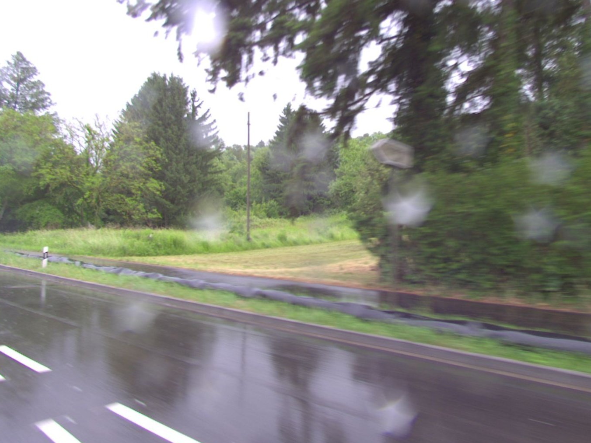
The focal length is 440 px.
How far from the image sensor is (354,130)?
13.6 metres

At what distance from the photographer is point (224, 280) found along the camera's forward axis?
12.1 m

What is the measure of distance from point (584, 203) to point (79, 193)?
48.7 metres

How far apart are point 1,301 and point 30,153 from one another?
41.9m

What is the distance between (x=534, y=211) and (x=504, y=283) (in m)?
1.53

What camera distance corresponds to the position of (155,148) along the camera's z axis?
55.7 m

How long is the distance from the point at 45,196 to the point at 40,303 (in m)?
34.8

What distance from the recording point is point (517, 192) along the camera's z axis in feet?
27.5

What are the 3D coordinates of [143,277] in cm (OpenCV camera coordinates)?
(-413, 148, 1218)

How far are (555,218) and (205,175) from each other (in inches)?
2212

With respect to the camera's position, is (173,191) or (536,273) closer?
(536,273)

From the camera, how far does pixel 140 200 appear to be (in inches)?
2124

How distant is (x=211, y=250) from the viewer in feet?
101

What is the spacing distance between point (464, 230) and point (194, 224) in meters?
52.6

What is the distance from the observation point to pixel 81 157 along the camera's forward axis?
140 feet

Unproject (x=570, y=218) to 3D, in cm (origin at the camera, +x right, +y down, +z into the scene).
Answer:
(498, -4, 763)

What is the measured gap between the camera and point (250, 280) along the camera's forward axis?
493 inches

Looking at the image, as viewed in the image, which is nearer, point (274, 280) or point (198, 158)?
point (274, 280)

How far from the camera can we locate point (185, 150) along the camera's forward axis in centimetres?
5825

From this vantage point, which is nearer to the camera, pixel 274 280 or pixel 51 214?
pixel 274 280

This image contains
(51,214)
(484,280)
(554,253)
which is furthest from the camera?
(51,214)

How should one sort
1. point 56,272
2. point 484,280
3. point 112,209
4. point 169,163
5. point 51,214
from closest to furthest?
point 484,280 < point 56,272 < point 51,214 < point 112,209 < point 169,163

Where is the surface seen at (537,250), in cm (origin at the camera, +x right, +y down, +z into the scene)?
(461, 55, 808)
